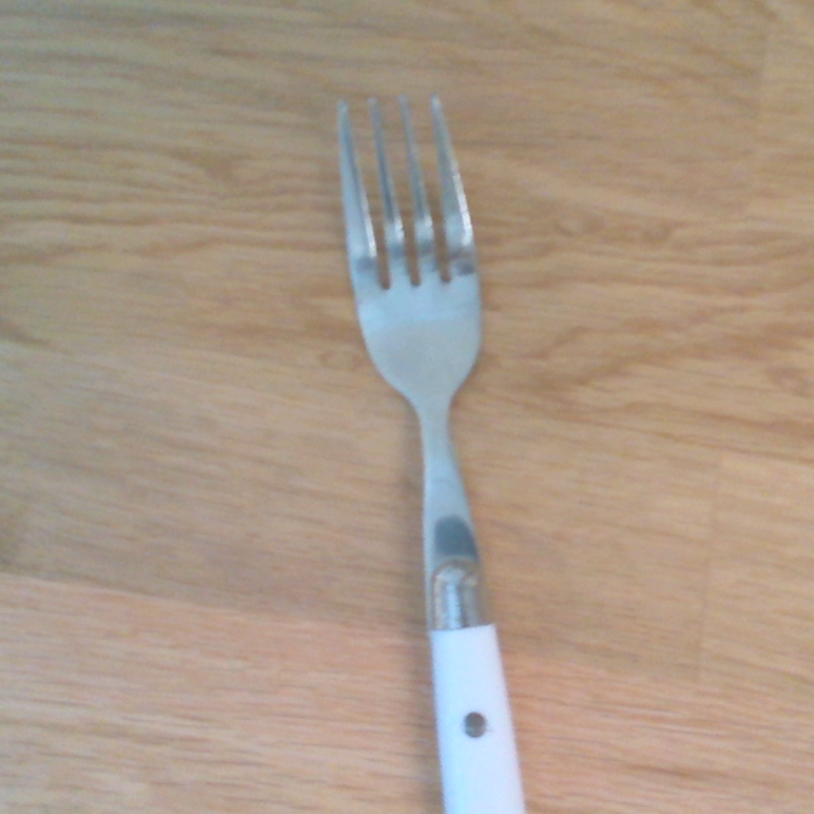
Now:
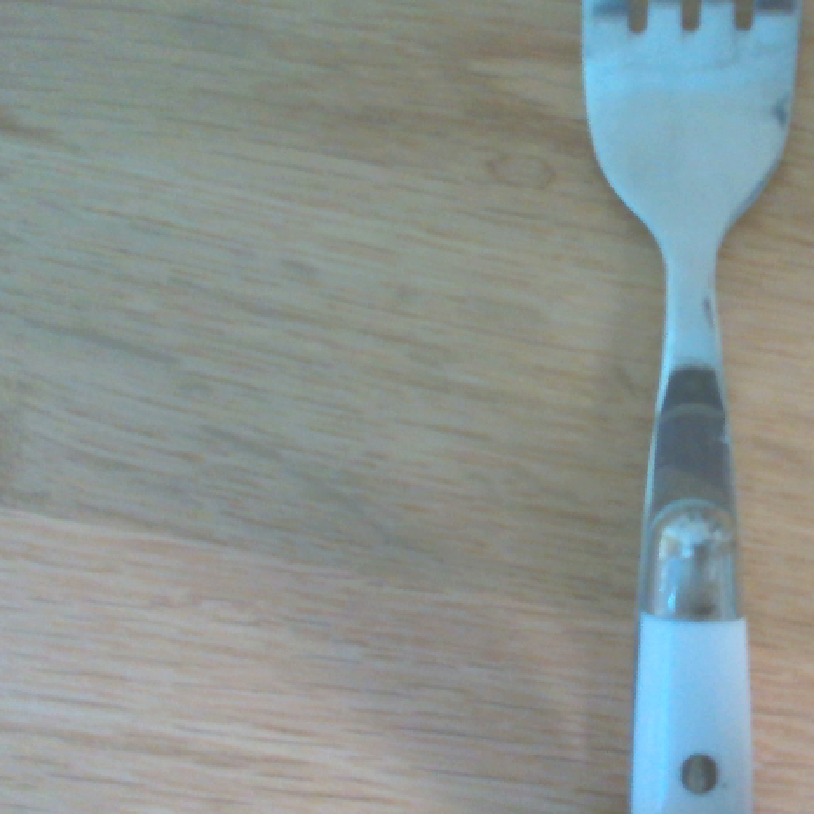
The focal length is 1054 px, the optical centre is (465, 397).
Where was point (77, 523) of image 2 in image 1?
[59, 585]
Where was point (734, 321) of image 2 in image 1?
[474, 447]
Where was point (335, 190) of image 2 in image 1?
[228, 372]
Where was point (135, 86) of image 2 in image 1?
[104, 311]
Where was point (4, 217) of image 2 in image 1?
[19, 392]
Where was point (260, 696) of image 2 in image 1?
[176, 695]
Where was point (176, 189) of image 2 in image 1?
[129, 373]
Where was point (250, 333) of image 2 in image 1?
[173, 461]
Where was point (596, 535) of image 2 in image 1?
[393, 583]
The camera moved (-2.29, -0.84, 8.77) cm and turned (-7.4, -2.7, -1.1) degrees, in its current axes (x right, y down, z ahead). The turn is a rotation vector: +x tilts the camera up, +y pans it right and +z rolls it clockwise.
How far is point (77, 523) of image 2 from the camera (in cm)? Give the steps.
In image 1: (59, 585)
Lens distortion: small
Without the rotation = (59, 585) rotated by (7.4, 2.7, 1.1) degrees = (118, 438)
Disparity in y = 438 - 523 = -85 px
Pixels from centre = 438 - 397 = 41 px
Depth = (focal length * move down - pixels from centre * move ahead) / disparity = (1054 * (-0.84) - 41 * 8.77) / (-85) = (-885.36 - 359.57) / (-85) = -1244.93 / (-85) = 14.6 cm
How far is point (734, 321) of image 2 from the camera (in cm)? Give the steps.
In image 1: (474, 447)
Lens distortion: small
Without the rotation = (474, 447) rotated by (7.4, 2.7, 1.1) degrees = (524, 311)
Disparity in x = 524 - 734 = -210 px
Pixels from centre = 524 - 465 = 59 px
Depth = (focal length * move right - pixels from centre * move ahead) / disparity = (1054 * (-2.29) - 59 * 8.77) / (-210) = (-2413.66 - 517.43) / (-210) = -2931.09 / (-210) = 14.0 cm
